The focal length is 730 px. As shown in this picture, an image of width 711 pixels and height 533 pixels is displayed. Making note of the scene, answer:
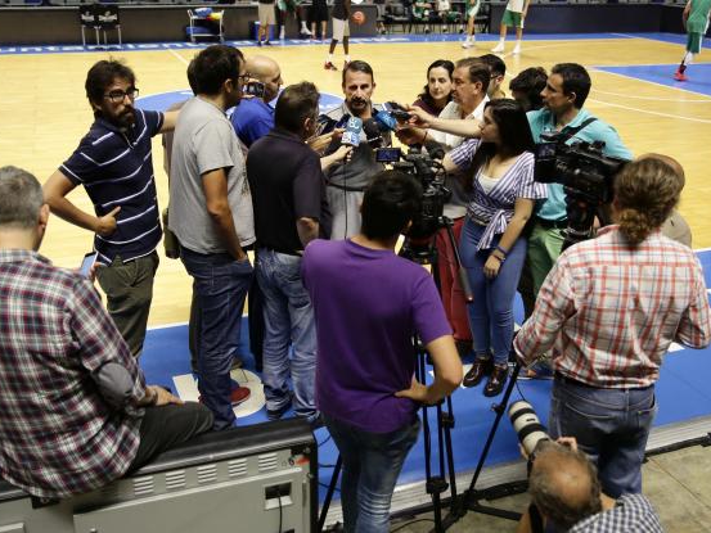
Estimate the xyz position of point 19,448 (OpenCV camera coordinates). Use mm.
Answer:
(-1069, 582, 2318)

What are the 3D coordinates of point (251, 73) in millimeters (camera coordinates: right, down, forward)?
(-642, -1189, 4509)

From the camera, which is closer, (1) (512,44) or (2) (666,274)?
(2) (666,274)

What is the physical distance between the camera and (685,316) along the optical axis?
2.66 m

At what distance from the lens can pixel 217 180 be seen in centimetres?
335

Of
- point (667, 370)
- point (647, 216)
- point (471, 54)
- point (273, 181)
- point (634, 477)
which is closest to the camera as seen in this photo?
point (647, 216)

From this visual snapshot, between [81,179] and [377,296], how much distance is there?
1.80 metres

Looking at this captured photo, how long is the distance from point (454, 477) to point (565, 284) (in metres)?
1.34

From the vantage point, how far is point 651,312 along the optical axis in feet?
8.46

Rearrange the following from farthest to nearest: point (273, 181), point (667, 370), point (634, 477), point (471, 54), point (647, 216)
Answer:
point (471, 54)
point (667, 370)
point (273, 181)
point (634, 477)
point (647, 216)

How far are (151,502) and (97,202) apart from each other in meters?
1.65

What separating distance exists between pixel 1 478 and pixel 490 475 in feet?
7.63

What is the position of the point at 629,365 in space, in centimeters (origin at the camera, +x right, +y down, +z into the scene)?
(99, 36, 267)

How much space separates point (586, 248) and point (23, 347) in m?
1.86

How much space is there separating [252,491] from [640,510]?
1328 mm

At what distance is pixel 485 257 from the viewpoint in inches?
166

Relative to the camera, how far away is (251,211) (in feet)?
12.1

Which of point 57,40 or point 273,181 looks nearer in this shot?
point 273,181

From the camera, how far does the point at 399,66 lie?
15173mm

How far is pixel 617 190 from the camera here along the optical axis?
8.37 feet

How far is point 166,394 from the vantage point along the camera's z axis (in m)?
2.72

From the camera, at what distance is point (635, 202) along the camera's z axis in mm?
2485
